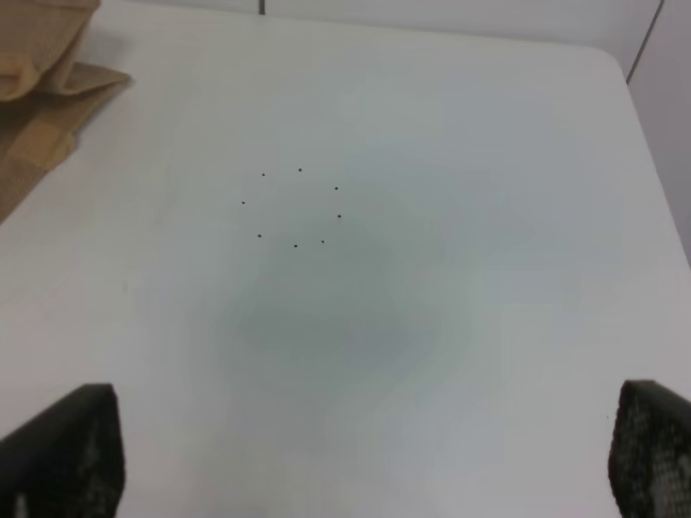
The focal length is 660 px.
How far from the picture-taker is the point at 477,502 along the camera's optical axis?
0.38 meters

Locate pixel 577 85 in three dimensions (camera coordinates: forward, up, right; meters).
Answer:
(0.646, 0.170, 0.223)

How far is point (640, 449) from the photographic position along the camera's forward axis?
104 mm

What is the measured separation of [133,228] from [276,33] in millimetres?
282

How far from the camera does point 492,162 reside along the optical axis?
1.858ft

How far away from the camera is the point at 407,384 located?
16.68 inches

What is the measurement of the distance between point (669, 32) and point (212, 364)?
0.57 metres

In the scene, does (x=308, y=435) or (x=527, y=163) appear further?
(x=527, y=163)

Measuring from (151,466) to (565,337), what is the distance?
28.1 centimetres

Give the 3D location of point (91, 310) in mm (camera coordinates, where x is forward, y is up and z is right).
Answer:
(441, -33, -171)

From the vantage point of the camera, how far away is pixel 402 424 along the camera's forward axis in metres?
0.41

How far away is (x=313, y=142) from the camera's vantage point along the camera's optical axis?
565 mm

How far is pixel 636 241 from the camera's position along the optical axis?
0.52 meters

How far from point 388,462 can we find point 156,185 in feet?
0.92

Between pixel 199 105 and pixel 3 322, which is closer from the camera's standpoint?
pixel 3 322

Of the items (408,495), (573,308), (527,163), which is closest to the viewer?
(408,495)

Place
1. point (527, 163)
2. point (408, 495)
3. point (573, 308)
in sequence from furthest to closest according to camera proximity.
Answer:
point (527, 163)
point (573, 308)
point (408, 495)

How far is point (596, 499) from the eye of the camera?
15.18 inches

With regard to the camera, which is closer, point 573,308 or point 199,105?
point 573,308

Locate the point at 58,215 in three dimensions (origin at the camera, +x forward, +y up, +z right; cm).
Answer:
(49.1, 3.3, -21.4)

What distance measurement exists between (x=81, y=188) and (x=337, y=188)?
0.20m

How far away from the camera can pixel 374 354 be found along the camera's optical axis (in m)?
0.44

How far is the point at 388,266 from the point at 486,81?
0.26 metres
